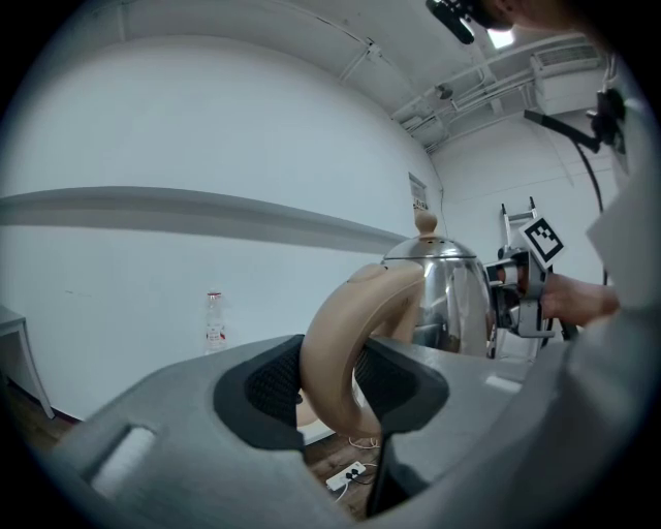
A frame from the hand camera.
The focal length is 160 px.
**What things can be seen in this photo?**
There is a metal kettle with a beige handle, a clear bottle, a white power strip, a ladder, a black and white square marker, gripper jaws and a person's hand.

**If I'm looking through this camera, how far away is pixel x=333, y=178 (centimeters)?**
85.1

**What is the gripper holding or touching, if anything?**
The gripper is holding the curved beige handle of a shiny metal kettle.

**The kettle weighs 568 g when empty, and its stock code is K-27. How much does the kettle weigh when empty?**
568 g

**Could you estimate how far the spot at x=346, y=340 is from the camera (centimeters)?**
7.5

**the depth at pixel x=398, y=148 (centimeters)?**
136.1

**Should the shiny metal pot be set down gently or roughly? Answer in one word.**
Gently

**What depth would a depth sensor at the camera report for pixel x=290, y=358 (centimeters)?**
7.6

